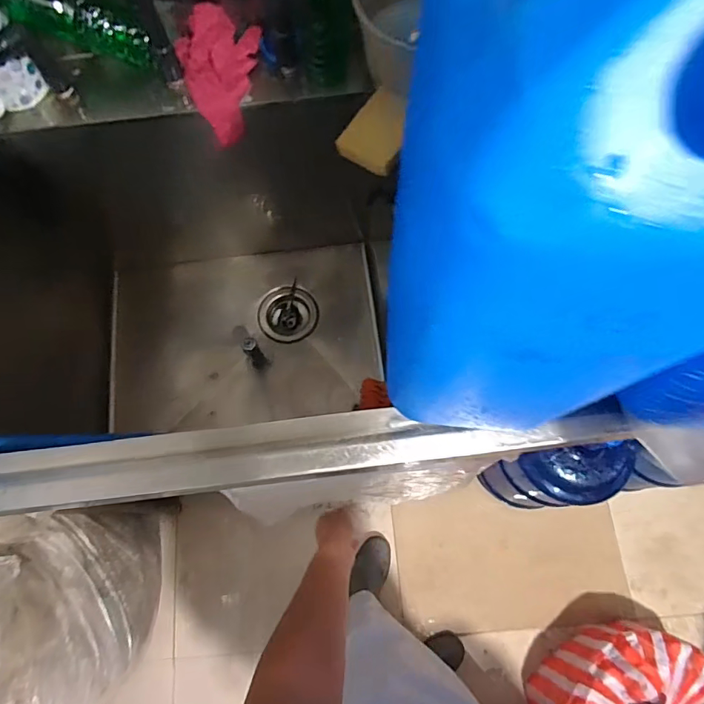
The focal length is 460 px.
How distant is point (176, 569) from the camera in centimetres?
122.8

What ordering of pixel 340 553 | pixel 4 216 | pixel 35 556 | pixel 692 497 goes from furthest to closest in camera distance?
pixel 692 497 > pixel 35 556 > pixel 4 216 > pixel 340 553

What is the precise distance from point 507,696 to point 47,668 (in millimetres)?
1047

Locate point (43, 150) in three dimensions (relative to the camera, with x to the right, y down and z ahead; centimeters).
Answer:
(-46.4, -30.0, 70.5)

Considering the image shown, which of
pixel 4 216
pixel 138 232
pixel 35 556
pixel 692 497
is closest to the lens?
pixel 4 216

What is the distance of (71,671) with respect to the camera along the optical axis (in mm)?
669

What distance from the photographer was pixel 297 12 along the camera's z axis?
60.1 cm

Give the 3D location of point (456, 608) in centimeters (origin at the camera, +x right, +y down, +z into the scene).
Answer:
(27.6, 68.2, 119.2)

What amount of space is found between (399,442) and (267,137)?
0.720 meters

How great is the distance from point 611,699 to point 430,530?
508mm

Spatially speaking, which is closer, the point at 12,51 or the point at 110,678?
the point at 12,51

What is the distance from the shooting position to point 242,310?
91.7cm

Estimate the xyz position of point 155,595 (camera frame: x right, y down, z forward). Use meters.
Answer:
(-0.439, 0.547, 0.999)

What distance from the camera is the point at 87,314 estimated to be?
79.6 centimetres

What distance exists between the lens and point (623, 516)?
1.271 meters

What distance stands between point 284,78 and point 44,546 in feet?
2.673

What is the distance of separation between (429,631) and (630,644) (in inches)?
17.99

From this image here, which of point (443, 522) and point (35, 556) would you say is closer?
point (35, 556)

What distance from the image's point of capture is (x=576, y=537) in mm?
1237

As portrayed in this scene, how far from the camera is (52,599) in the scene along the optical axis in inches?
28.63

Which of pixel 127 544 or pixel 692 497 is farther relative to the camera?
pixel 692 497

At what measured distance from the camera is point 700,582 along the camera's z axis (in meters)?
1.177

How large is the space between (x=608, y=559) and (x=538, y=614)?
0.777 feet
